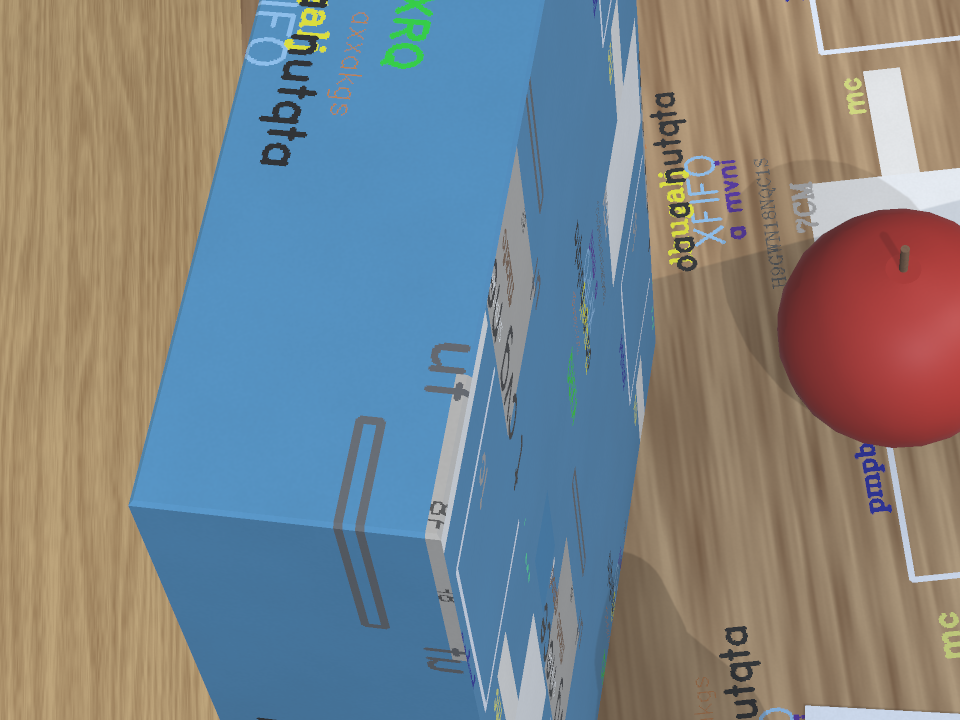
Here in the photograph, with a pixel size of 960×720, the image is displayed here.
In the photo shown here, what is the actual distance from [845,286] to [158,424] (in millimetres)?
317

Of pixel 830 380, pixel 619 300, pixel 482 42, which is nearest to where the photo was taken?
pixel 482 42

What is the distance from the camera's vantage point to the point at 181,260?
1647 mm

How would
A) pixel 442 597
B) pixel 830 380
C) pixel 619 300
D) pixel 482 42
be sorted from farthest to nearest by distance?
pixel 830 380
pixel 619 300
pixel 482 42
pixel 442 597

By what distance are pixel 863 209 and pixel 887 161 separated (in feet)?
0.07

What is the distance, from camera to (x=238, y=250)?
0.49 meters

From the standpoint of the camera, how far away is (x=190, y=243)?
5.422ft

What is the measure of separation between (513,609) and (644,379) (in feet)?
0.79

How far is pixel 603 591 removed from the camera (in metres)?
0.73

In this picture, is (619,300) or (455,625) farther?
(619,300)

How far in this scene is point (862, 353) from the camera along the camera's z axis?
741 mm

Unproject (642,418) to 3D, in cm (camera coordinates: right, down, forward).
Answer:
(4.8, 1.7, 79.4)

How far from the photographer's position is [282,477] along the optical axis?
0.47 meters

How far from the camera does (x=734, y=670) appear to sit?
75.5 centimetres

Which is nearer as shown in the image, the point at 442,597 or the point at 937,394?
the point at 442,597

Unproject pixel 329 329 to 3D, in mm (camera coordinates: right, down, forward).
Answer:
(-27, -5, 480)

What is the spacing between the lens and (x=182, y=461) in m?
0.47

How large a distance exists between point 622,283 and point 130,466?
91.0 centimetres

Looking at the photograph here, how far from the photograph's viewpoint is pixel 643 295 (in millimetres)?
761

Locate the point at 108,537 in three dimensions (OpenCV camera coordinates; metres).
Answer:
(-0.216, 0.103, 1.552)

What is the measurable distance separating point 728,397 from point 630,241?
0.10m

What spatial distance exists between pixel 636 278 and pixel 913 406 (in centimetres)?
8.6

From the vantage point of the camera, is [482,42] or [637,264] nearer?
[482,42]
